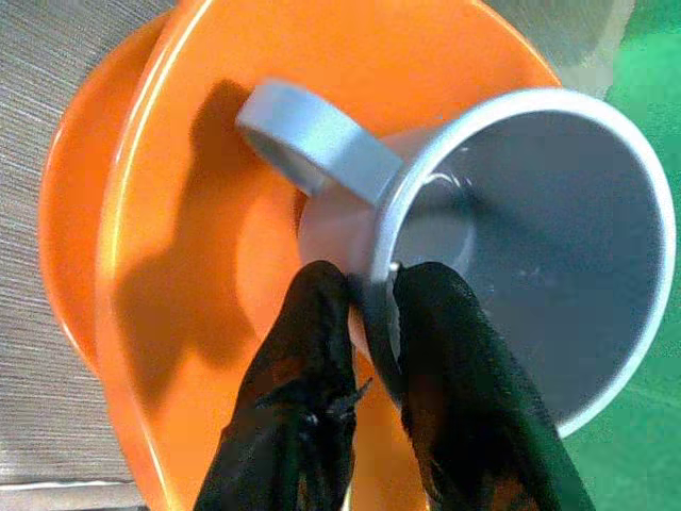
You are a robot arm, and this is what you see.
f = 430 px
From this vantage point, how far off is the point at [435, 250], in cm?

17.6 cm.

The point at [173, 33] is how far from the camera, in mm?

97 mm.

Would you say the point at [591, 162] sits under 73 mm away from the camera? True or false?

False.

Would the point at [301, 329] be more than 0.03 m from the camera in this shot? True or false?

True.

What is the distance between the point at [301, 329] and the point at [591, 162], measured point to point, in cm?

9.2 cm.

